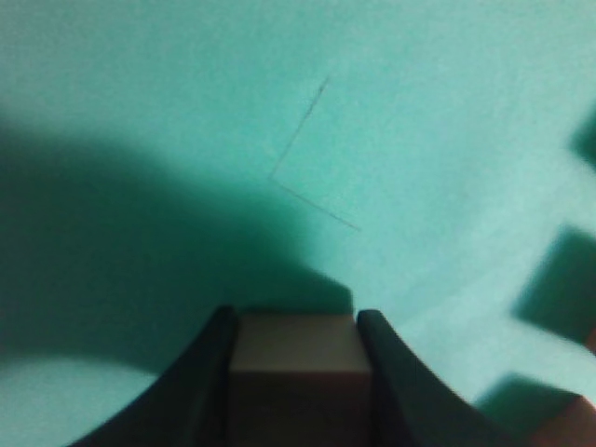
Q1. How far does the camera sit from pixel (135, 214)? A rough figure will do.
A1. ~0.12 m

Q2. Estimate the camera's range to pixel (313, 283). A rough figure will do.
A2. ~0.12 m

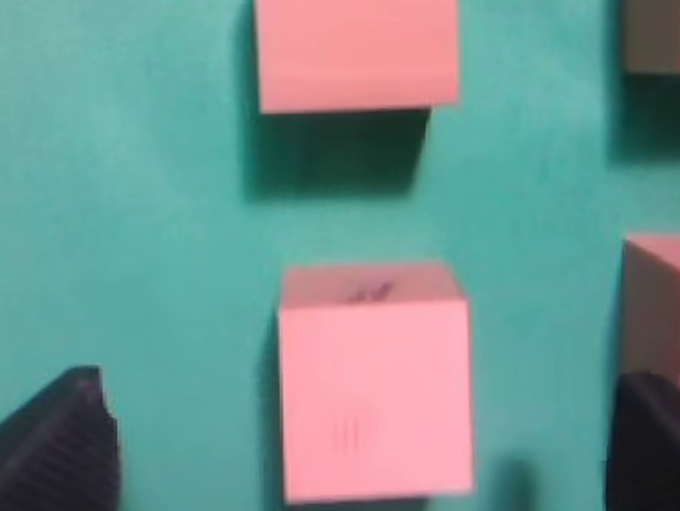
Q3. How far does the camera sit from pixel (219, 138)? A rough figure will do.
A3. ~0.16 m

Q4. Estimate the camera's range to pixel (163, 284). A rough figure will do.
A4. ~0.17 m

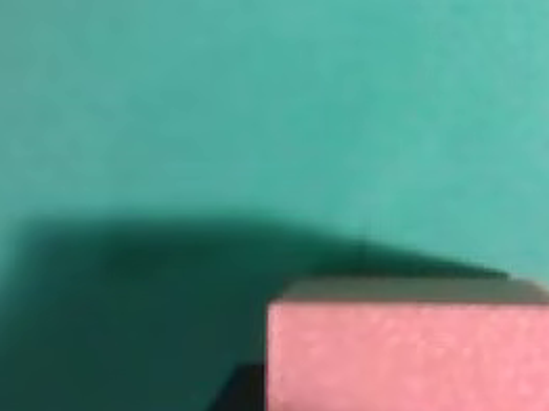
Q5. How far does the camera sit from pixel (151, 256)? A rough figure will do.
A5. ~0.13 m

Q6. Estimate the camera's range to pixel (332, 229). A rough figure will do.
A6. ~0.13 m

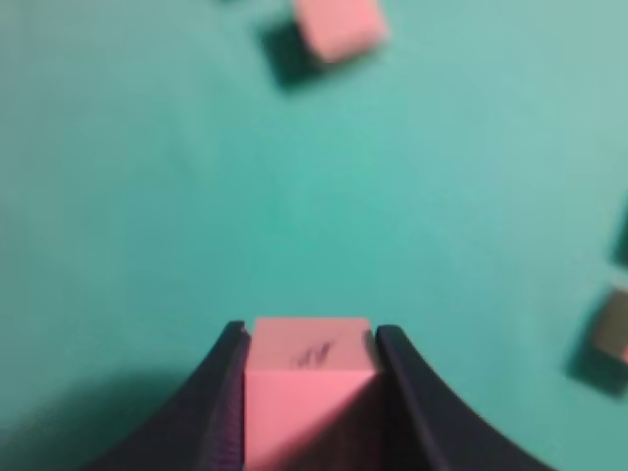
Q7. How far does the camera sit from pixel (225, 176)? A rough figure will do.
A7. ~0.22 m

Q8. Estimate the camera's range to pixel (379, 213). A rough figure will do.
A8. ~0.23 m

